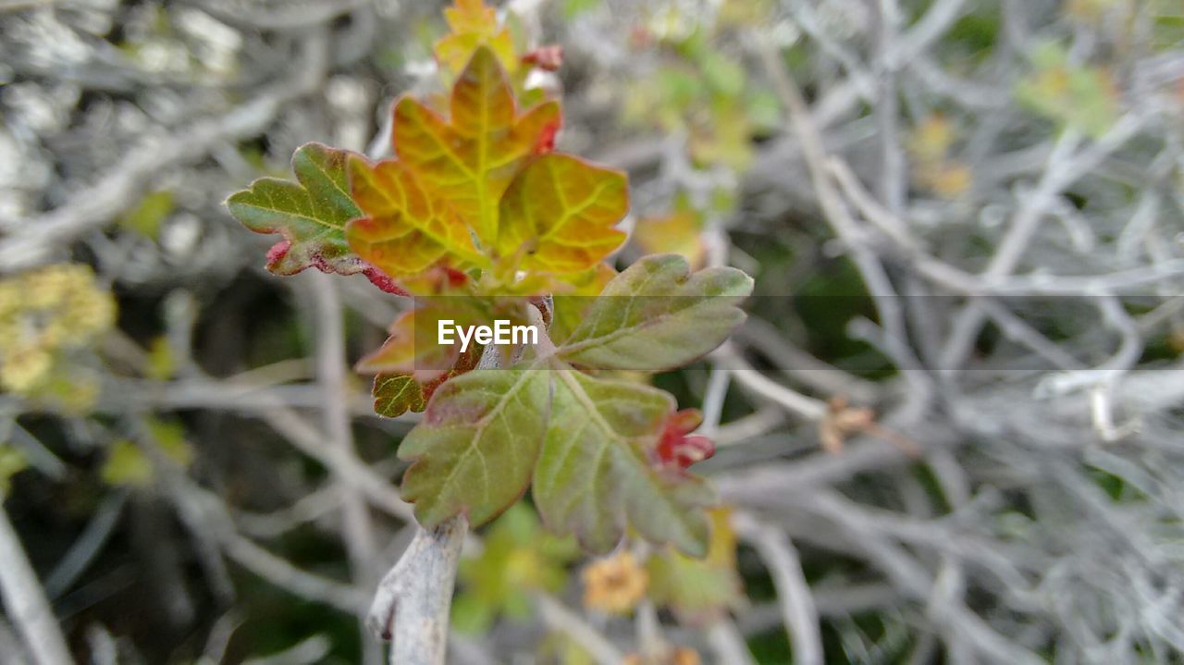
- What depth would a depth sensor at the camera report for the spot at x=476, y=223 in centimeters? Use a full sentence.
- The photo places the spot at x=476, y=223 at a depth of 8.4 cm.
- What depth would a depth sensor at the camera report for the yellow orange leaf @ x=474, y=142 in centimeters? Use a full sentence.
- The distance between the camera and the yellow orange leaf @ x=474, y=142 comes out to 7.9 cm.
- Camera-to-spot at x=441, y=470 range in centimeters? Use a full sentence.
- The z-distance from the camera to the spot at x=441, y=470 is 7.9 cm.
- Find the distance between the spot at x=452, y=446 and the camera. Report lengths in centimeters. Use a full sentence.
- From the viewpoint of this photo, the spot at x=452, y=446 is 8.0 cm away.
- Depth of the spot at x=574, y=525 from the viewer in centimeters? Use a full sentence.
- Relative to the camera, the spot at x=574, y=525 sits at a depth of 8.0 cm.
